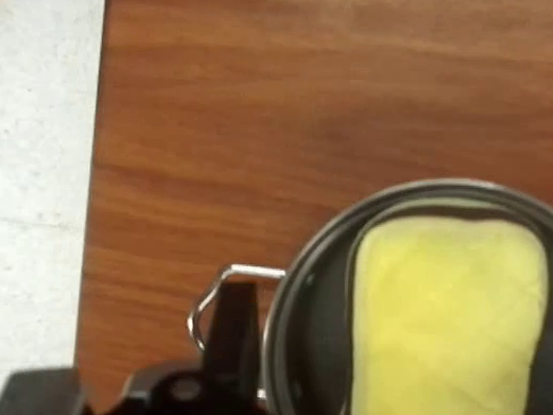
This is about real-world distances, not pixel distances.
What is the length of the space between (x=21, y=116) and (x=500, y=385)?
98.7cm

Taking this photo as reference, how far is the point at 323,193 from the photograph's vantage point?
239 millimetres

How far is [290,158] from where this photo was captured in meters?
0.241

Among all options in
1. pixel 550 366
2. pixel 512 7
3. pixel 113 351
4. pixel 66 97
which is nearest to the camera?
pixel 550 366

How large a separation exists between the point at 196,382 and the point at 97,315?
153 mm

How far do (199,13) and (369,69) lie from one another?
0.056m

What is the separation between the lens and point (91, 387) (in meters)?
0.265

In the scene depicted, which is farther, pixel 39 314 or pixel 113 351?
pixel 39 314

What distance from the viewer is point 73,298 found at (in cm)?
108.8

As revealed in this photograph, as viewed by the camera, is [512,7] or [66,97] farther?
[66,97]

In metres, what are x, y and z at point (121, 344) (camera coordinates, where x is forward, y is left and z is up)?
(0.261, 0.051, -0.045)

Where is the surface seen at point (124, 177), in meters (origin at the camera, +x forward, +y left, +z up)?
(0.254, 0.048, 0.009)

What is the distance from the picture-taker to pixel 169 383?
0.383 ft

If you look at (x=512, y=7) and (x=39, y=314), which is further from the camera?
(x=39, y=314)

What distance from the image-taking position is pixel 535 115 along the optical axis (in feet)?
0.730

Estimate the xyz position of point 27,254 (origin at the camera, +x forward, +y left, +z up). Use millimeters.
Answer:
(1095, 340, -65)

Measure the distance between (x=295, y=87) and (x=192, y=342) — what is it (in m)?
0.088

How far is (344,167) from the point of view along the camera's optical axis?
23.7 cm

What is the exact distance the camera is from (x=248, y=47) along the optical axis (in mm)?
241

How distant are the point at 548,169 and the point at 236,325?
0.412 feet

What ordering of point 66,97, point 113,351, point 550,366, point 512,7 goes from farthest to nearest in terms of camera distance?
1. point 66,97
2. point 113,351
3. point 512,7
4. point 550,366

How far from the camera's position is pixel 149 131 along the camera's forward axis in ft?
0.822
